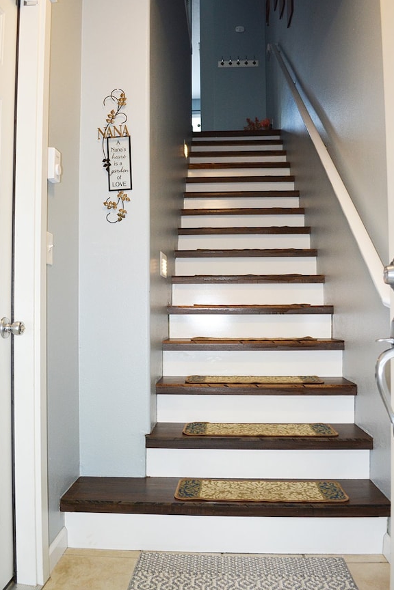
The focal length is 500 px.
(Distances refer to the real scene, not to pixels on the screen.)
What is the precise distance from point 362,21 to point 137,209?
140cm

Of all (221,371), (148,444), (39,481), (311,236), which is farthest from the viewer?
(311,236)

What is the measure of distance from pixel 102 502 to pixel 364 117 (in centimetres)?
204

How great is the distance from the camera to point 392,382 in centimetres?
115

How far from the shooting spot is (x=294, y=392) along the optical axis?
2351 mm

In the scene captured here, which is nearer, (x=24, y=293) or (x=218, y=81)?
(x=24, y=293)

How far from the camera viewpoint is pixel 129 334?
2.18 meters

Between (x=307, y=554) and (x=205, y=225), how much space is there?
8.08 ft

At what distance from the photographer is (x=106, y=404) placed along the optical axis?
2.17 meters

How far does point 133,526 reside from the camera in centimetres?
192

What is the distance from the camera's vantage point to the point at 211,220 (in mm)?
3803

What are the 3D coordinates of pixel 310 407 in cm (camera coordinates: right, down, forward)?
(54, 53, 238)

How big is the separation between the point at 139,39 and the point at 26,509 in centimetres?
197

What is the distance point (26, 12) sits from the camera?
1744mm

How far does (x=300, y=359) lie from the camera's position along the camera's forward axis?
268cm

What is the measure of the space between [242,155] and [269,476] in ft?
11.1

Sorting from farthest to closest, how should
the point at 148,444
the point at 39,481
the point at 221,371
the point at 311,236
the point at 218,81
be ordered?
the point at 218,81 > the point at 311,236 > the point at 221,371 > the point at 148,444 > the point at 39,481

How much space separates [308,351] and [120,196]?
1.27 metres

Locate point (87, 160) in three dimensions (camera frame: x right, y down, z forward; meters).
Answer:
(-0.48, -0.60, 2.22)

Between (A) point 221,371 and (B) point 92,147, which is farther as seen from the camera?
(A) point 221,371

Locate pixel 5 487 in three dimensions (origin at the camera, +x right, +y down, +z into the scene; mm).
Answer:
(-635, 642, 1653)

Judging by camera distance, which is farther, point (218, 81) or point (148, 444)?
point (218, 81)

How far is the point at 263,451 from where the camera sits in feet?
6.97
